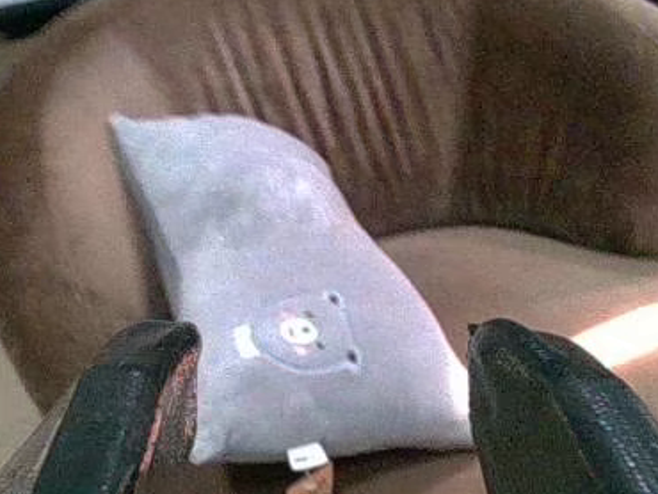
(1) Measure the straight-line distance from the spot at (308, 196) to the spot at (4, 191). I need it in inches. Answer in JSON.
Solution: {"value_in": 10.9}
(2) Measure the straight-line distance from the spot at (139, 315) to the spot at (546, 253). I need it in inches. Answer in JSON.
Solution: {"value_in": 20.8}
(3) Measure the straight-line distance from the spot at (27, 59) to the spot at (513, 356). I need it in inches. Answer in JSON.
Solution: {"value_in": 31.2}
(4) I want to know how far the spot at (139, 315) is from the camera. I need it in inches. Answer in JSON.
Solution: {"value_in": 26.3}
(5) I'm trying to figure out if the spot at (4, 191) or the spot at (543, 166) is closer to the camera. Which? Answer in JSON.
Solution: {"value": "spot at (4, 191)"}
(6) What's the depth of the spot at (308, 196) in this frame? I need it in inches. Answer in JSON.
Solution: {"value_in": 26.3}
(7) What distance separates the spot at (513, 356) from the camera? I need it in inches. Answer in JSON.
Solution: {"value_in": 3.6}
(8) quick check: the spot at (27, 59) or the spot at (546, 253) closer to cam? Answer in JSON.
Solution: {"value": "spot at (27, 59)"}
